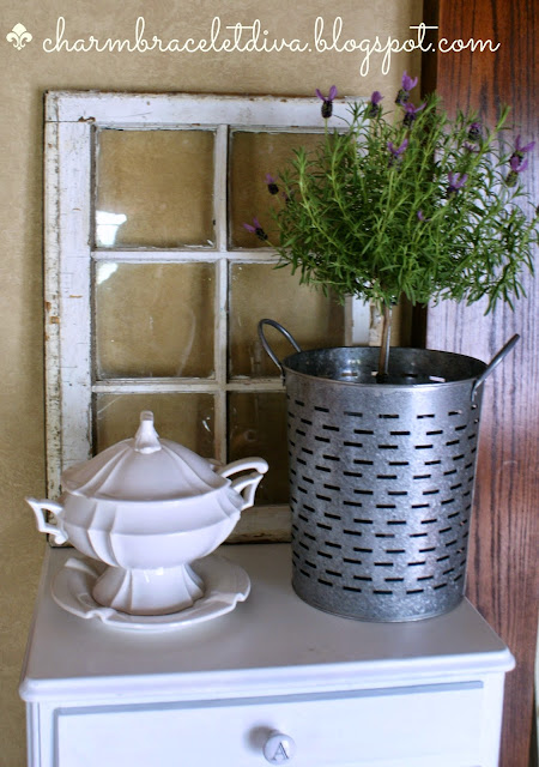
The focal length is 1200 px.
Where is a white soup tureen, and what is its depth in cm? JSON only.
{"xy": [149, 517], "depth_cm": 154.4}
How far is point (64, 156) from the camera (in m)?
1.81
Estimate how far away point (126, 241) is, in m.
1.86
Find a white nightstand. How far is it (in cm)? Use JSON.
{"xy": [261, 684], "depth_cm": 151.3}
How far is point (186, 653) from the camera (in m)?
1.55
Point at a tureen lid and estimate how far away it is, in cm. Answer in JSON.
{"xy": [144, 470], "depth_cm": 157.9}
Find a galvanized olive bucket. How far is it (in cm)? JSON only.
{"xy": [381, 477], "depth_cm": 157.7}
